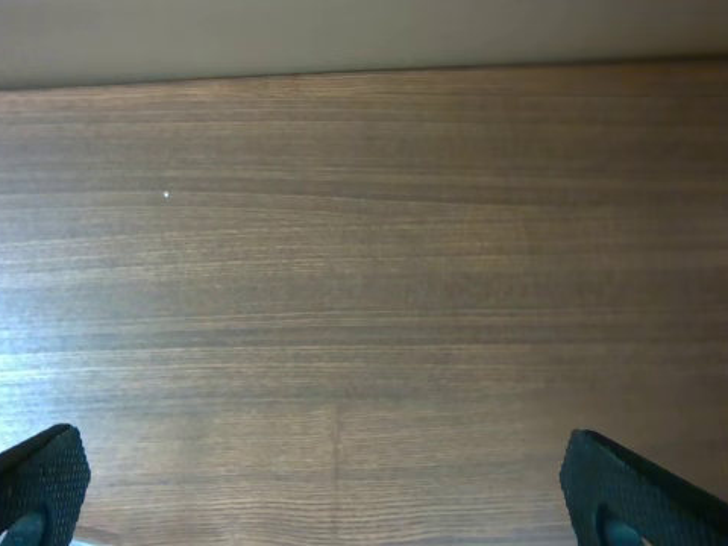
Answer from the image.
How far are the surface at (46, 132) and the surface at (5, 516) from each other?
Around 17.1 in.
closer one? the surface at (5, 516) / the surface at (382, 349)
The surface at (5, 516), I think.
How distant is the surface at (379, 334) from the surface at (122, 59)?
12.4 in
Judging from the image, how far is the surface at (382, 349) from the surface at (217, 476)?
It's about 6.2 in.
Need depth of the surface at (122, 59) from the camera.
Its depth is about 15.7 in.
